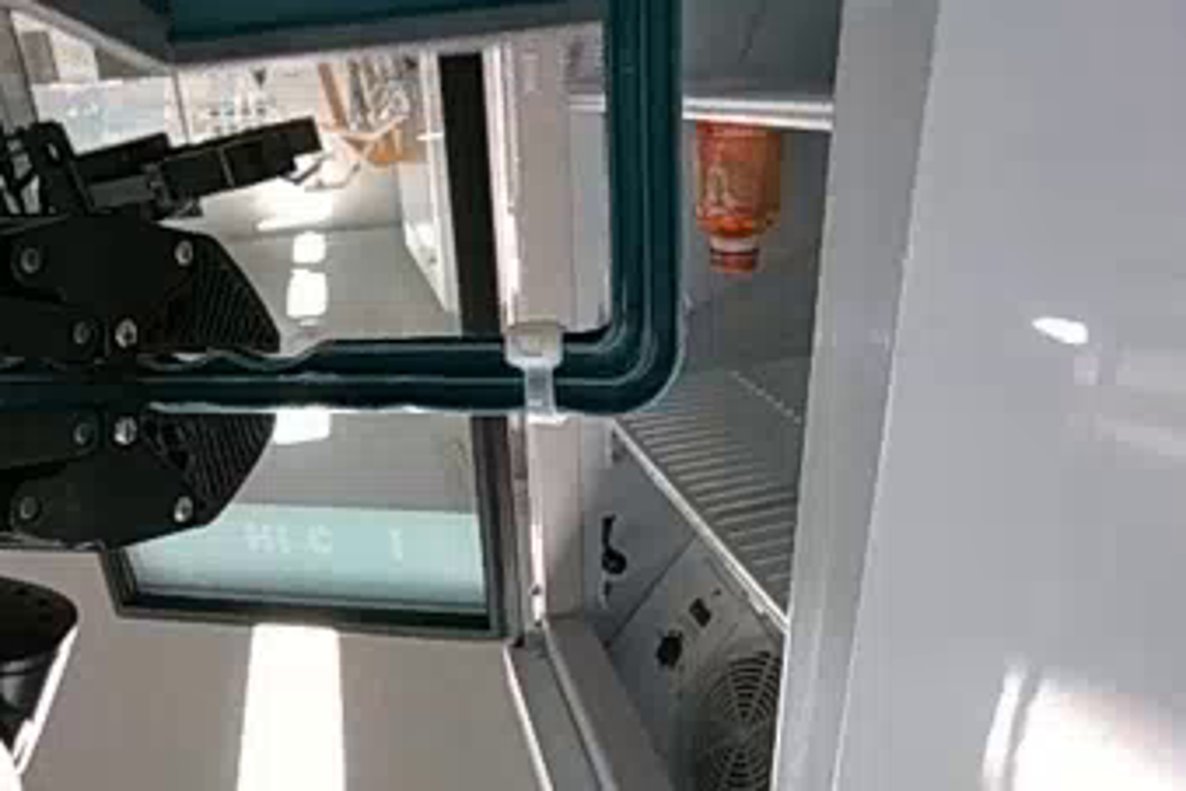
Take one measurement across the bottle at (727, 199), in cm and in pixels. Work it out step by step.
Actual size ≈ 5.9 cm
Edges: (697, 199), (778, 199)
Size in pixels = 778 - 697 = 81 px
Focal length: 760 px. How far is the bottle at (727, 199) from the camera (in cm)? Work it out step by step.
Depth = focal length * actual size / size in pixels = 760 * 5.9 / 81 = 55.4 cm
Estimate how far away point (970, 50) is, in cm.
20.9
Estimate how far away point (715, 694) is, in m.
0.744
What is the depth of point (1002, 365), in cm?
22.8
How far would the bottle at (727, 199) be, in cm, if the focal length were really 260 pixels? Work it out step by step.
Depth = focal length * actual size / size in pixels = 260 * 5.9 / 81 = 18.9 cm
